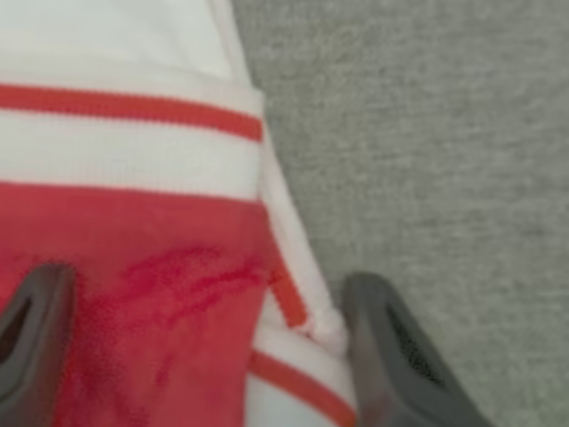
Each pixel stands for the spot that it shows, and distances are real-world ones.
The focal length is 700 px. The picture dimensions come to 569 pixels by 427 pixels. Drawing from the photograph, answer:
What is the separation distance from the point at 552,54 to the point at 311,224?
0.155 feet

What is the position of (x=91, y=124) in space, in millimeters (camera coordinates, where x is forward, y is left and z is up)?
(102, 29, 13)

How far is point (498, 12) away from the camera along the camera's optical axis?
11.6 centimetres

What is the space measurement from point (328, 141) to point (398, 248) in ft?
0.064

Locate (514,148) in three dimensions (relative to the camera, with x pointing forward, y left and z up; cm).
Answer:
(10.9, -3.4, 1.0)

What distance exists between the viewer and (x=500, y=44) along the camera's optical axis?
11.4 centimetres

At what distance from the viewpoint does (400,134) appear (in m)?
0.108

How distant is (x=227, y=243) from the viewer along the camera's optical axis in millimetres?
99

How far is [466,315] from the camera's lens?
10.0 cm

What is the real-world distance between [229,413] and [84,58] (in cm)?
5.8

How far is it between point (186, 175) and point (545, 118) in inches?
2.17

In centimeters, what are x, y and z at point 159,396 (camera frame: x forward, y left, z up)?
(9.1, 1.7, -2.4)

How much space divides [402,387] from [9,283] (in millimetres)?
57

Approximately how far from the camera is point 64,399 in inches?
3.68

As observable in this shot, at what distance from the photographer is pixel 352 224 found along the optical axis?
0.104 m

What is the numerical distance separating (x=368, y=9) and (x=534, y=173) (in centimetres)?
3.7

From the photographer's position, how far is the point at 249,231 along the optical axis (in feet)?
0.326

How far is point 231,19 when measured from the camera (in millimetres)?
113
